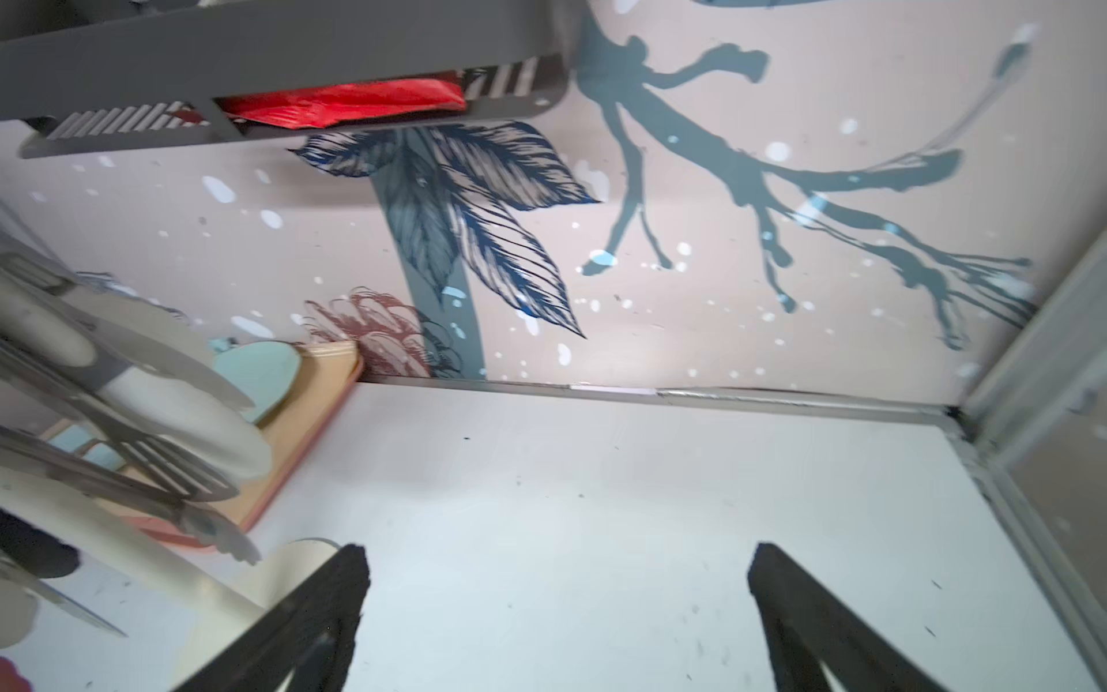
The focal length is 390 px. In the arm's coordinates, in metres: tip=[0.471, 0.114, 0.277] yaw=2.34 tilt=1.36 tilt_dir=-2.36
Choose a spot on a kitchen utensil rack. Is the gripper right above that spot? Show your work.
Kitchen utensil rack: pixel (98, 82)
Spot straight below the gripper: below the picture
Offset right in the picture ≈ -0.249 m
Offset up in the picture ≈ 0.205 m
Picture right, in the arm's axes = (cos(yaw), sin(yaw)) = (cos(2.34), sin(2.34)) = (-0.696, 0.718)
Picture up, in the arm's axes = (-sin(yaw), cos(yaw)) = (-0.718, -0.696)
Move = offset right * picture right + offset up * picture up = -0.249 * (-0.696, 0.718) + 0.205 * (-0.718, -0.696) = (0.026, -0.321) m
Goal = tip + move = (0.471, 0.114) + (0.026, -0.321) = (0.497, -0.207) m
Length of the move = sqrt(0.026^2 + (-0.321)^2) = 0.322 m
Lined up (within 0.02 m)? 0.322 >= 0.02, so no
